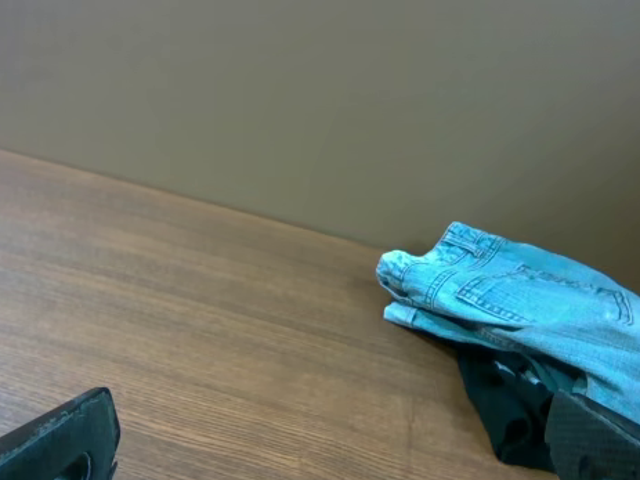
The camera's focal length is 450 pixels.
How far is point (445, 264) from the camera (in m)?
0.493
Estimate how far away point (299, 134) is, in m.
0.573
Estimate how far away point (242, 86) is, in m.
0.553
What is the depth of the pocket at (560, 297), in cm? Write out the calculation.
Actual size ~ 15.3 cm
Edge pixels: (461, 290), (628, 302)
Size in pixels = sqrt((628 - 461)**2 + (302 - 290)**2) = 167 px
Distance from the camera = focal length * actual size / size in pixels = 450 * 15.3 / 167 = 41.2 cm
